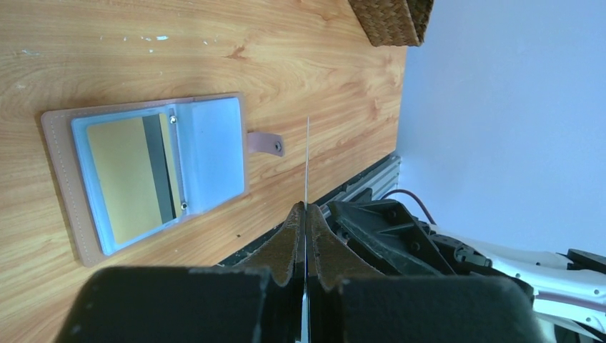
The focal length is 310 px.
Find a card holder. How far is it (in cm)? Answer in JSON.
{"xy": [148, 157], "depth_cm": 22.2}
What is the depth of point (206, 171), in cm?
26.8
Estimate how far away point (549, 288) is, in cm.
23.4
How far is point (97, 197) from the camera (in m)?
0.199
